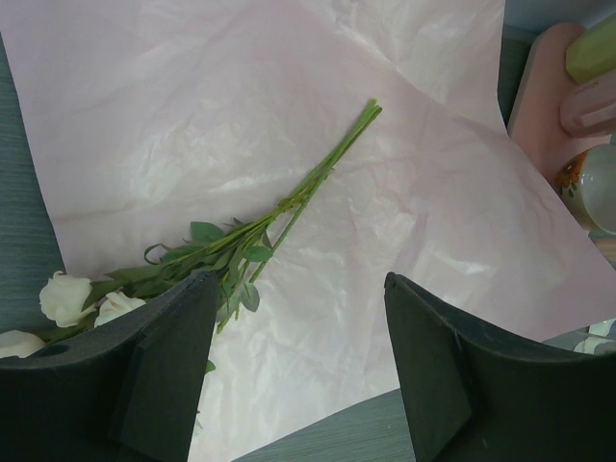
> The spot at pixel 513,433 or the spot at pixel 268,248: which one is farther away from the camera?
spot at pixel 268,248
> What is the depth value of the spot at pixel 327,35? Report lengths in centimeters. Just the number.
45.5
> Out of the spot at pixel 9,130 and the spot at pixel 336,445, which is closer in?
spot at pixel 9,130
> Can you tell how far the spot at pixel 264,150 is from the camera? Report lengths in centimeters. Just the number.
41.6
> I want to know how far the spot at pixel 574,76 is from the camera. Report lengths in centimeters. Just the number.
54.4
